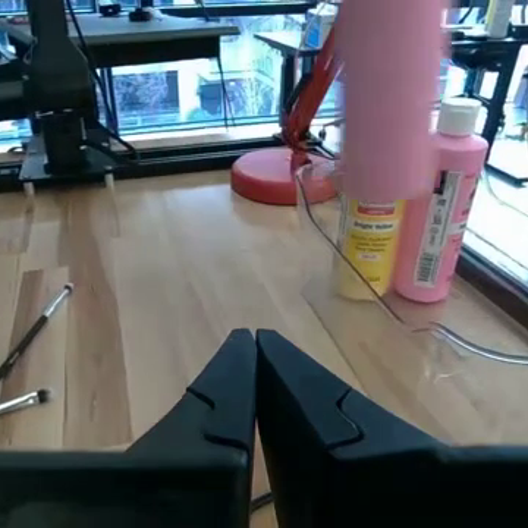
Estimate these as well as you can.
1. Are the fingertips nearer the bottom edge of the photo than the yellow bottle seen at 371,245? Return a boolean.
true
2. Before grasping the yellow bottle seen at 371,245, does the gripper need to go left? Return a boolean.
false
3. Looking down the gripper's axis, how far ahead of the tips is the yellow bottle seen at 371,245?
roughly 0.273 meters
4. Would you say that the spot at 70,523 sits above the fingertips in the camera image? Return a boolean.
false
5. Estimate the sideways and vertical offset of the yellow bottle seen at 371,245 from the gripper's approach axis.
right by 0.117 meters, then down by 0.066 meters
